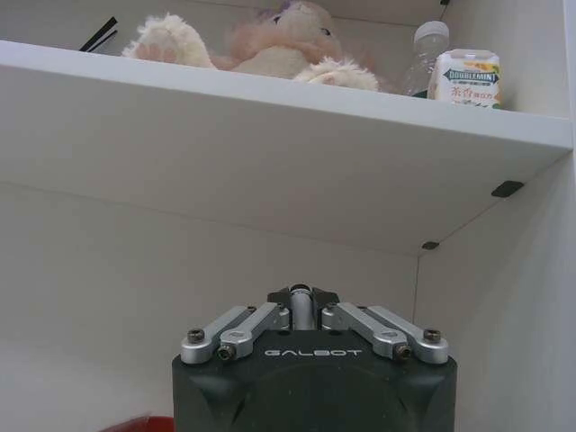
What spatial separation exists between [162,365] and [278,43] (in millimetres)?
354

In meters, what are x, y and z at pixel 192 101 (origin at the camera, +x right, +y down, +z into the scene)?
(-0.051, -0.066, 0.196)

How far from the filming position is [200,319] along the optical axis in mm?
372

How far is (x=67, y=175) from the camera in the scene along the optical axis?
1.189ft

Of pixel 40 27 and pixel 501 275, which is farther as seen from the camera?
pixel 40 27

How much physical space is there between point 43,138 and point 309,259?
27.2cm

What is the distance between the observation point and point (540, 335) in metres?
0.17

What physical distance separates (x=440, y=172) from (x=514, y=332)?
0.323 feet

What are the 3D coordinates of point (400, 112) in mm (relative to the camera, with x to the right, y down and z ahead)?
(60, -54, 178)

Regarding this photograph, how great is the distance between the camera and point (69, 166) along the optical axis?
1.089ft

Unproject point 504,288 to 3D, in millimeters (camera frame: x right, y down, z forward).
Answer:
(132, 42, 208)

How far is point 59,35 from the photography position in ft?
1.67

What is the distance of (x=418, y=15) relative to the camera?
0.48m

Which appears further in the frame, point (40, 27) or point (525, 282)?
point (40, 27)

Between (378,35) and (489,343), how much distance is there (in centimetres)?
43.5

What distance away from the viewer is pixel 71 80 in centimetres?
20.1

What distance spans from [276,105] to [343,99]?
0.115 feet

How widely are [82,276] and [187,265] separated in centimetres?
11.9

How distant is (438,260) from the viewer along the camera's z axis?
326 mm

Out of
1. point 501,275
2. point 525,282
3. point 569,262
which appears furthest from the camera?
point 501,275

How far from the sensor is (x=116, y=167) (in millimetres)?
313

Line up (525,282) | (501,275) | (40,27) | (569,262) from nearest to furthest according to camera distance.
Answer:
(569,262)
(525,282)
(501,275)
(40,27)

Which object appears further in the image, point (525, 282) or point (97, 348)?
point (97, 348)
